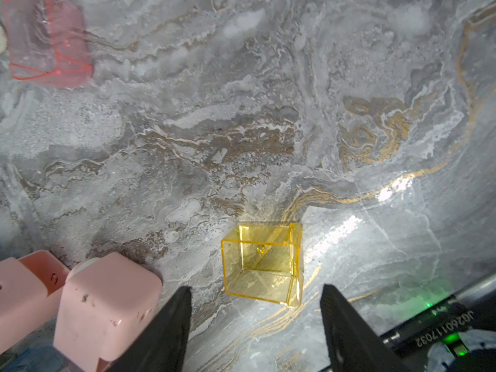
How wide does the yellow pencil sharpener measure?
About 2.8 inches across.
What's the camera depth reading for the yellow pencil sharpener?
Somewhere near 7.5 inches.
